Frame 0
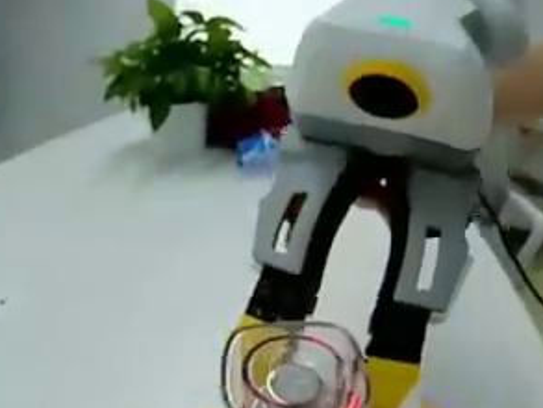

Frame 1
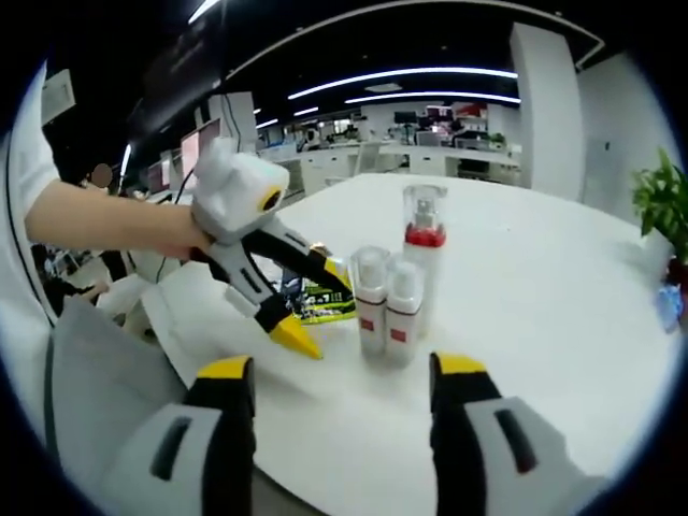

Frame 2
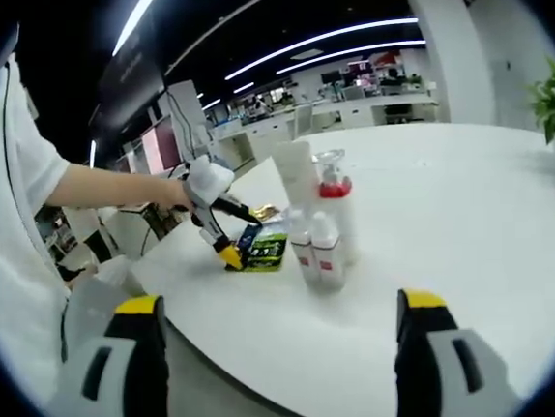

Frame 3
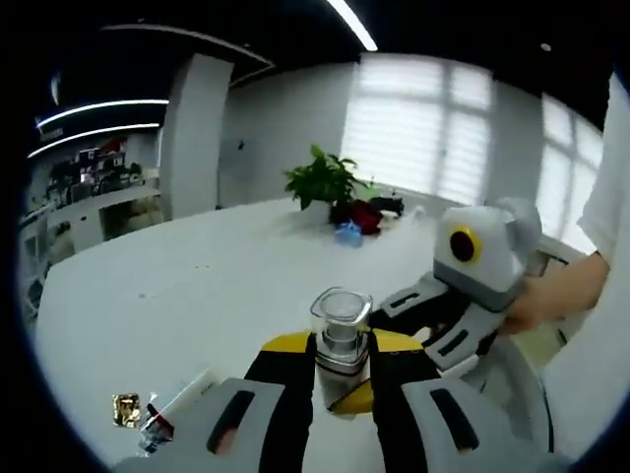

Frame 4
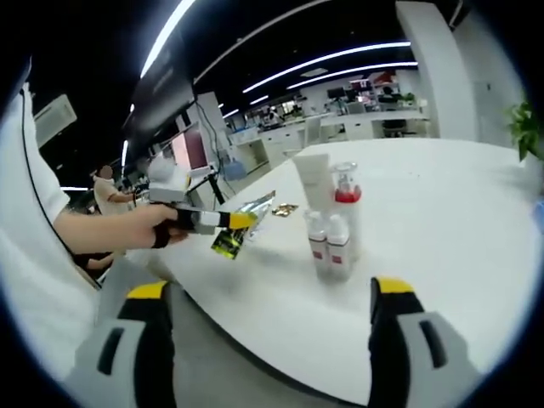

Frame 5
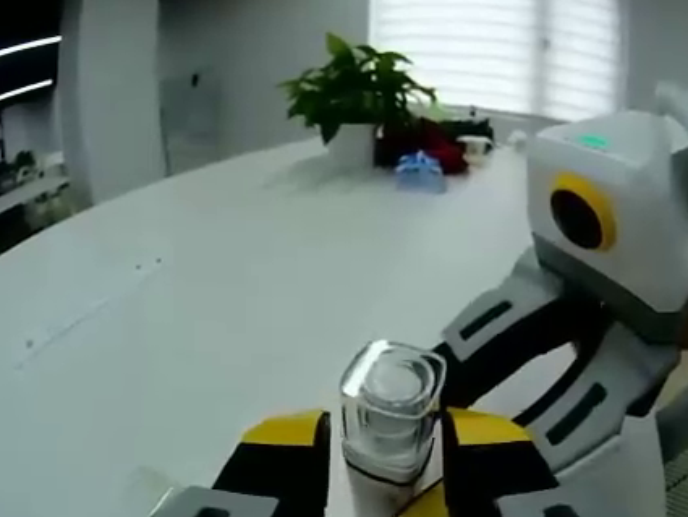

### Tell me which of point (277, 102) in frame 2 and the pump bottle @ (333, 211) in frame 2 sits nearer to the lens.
The pump bottle @ (333, 211) in frame 2

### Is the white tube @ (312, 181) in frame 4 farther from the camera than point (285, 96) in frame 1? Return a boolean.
False

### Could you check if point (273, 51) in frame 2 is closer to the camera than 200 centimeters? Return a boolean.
False

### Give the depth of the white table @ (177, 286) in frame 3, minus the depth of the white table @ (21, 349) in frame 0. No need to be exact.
11 centimeters

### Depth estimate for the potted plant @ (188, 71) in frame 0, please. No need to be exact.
About 77 centimeters

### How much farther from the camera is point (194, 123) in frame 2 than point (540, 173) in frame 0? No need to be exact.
225 centimeters

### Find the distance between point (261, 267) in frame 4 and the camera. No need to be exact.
About 35 centimeters

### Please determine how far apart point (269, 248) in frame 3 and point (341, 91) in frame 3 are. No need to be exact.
About 232 centimeters

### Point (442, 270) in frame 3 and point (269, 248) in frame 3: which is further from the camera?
Point (269, 248) in frame 3

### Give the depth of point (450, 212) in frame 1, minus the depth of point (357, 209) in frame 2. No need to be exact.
17 centimeters

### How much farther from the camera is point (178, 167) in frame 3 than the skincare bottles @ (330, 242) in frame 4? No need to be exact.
166 centimeters

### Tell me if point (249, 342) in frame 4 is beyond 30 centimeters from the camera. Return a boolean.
False

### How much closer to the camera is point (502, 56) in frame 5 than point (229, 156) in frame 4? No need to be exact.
217 centimeters

